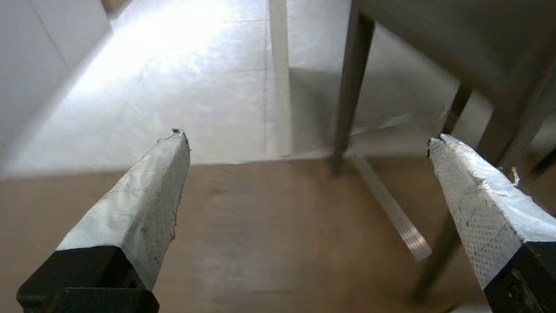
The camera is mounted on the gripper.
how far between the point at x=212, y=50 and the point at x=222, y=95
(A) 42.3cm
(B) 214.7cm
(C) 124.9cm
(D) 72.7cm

(A)

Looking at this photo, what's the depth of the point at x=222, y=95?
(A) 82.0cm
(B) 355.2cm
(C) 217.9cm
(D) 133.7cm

(D)

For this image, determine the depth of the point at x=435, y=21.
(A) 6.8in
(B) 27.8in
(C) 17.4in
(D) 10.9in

(C)

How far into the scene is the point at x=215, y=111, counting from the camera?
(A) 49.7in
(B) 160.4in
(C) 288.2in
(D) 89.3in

(A)

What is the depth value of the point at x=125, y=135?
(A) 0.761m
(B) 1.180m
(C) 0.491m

(B)

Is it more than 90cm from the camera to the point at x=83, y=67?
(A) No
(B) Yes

(B)

